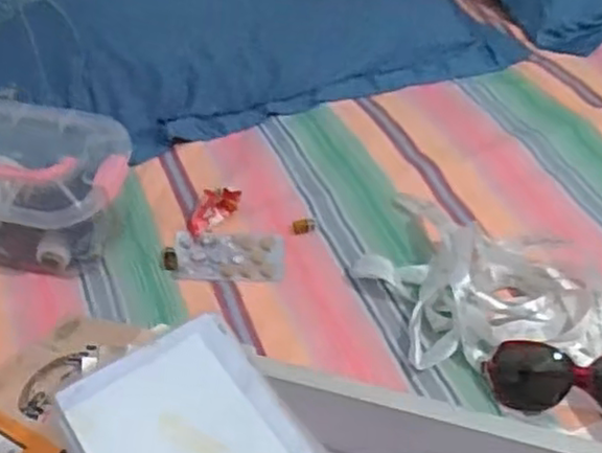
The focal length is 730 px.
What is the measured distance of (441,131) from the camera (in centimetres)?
86.5

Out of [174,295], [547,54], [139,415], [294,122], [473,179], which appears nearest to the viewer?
[139,415]

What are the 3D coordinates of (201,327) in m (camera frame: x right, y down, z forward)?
(-0.060, 0.061, 0.435)

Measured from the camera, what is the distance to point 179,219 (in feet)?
2.482

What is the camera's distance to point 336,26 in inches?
38.05

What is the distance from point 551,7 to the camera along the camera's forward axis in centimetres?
105.7

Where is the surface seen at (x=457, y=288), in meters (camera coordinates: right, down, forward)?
(0.133, 0.053, 0.624)

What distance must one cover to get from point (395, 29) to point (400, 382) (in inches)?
21.78

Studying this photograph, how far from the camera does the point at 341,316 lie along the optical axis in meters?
0.672

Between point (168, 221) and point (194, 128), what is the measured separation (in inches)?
6.23

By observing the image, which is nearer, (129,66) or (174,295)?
(174,295)

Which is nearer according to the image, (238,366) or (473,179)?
(238,366)

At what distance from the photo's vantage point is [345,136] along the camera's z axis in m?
0.852

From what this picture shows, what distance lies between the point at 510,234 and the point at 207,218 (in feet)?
1.000

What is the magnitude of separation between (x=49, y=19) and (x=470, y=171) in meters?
0.518

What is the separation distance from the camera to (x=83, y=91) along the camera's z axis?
822 millimetres

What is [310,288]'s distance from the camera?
2.287ft

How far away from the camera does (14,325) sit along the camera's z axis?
660 millimetres

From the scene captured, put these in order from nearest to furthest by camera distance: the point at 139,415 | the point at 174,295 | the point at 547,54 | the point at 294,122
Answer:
the point at 139,415, the point at 174,295, the point at 294,122, the point at 547,54

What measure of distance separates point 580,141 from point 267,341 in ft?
1.412

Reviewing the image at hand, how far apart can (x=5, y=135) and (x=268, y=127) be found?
0.307m

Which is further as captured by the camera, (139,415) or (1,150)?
(1,150)

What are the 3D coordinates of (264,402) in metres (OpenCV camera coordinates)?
(-0.020, 0.096, 0.394)
